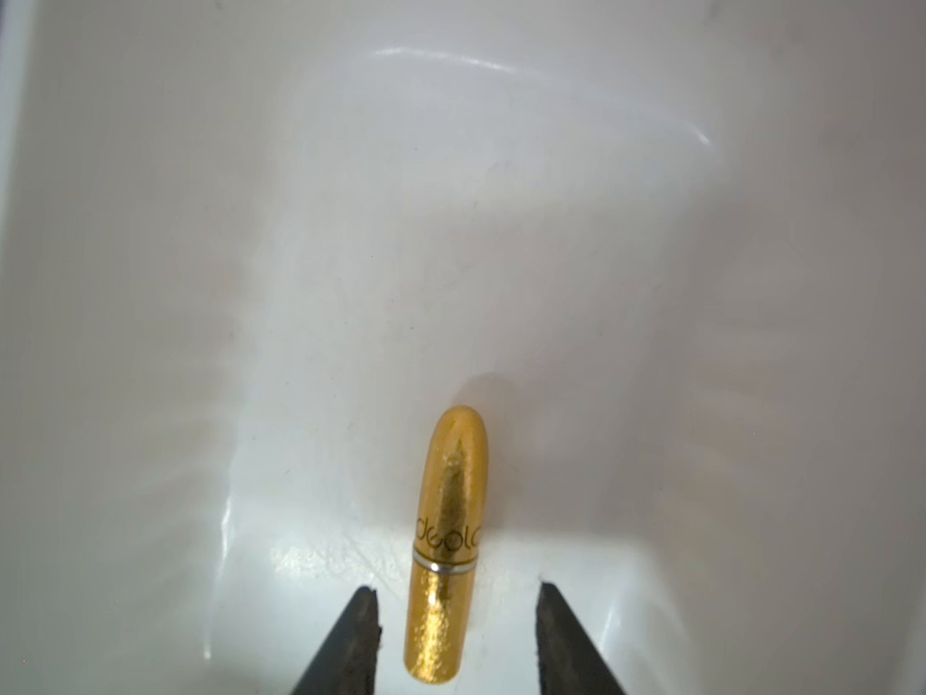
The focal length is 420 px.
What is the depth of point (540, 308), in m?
0.131
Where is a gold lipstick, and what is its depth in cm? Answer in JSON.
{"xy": [440, 583], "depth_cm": 11.7}
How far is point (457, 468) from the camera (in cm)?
11.6
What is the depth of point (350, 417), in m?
0.134
